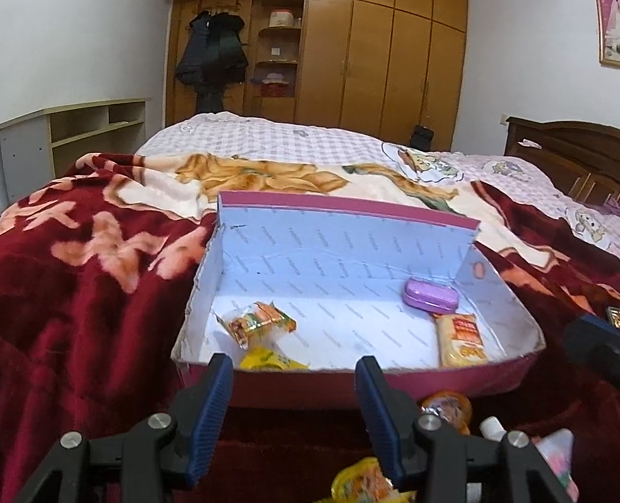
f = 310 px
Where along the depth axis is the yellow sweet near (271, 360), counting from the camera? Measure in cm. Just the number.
20.7

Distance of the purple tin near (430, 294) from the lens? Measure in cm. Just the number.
28.5

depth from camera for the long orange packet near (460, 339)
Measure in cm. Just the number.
22.8

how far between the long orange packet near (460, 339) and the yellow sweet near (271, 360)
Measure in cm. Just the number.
15.3

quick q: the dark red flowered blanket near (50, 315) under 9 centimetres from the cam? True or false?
False

